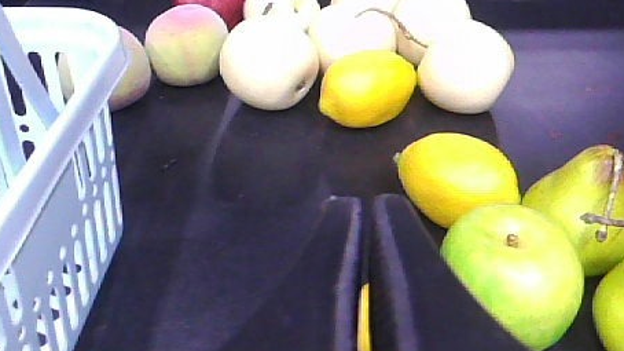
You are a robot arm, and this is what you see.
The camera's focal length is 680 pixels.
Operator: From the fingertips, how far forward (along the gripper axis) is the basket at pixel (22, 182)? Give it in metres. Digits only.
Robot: 0.148
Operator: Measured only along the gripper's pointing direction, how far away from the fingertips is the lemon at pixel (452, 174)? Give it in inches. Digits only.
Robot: 11.7
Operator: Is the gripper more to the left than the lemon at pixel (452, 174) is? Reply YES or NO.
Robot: YES.
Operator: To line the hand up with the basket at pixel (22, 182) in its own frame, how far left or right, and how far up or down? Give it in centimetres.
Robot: left: 13.8 and down: 6.9
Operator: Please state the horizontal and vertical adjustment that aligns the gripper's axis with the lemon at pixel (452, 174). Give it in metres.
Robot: right: 0.063 and down: 0.150
